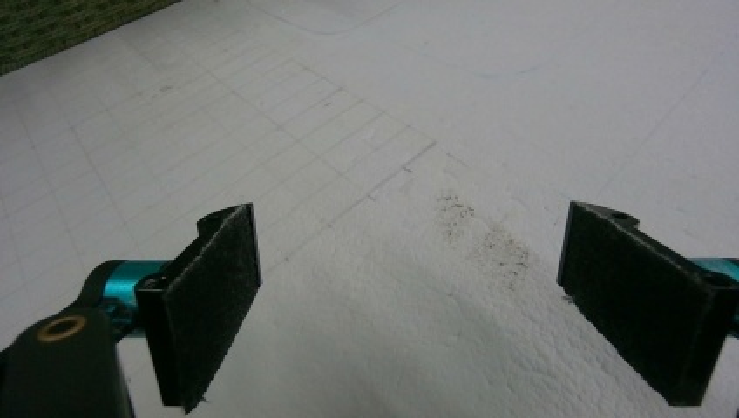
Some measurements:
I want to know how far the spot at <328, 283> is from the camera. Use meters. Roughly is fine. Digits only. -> 0.15
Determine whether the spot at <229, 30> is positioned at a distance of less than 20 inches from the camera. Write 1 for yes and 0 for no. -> 1
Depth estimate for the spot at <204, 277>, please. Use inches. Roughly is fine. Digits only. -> 3
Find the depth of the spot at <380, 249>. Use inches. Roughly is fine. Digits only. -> 6
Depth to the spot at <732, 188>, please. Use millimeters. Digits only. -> 155
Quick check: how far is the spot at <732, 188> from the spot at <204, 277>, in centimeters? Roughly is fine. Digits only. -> 20
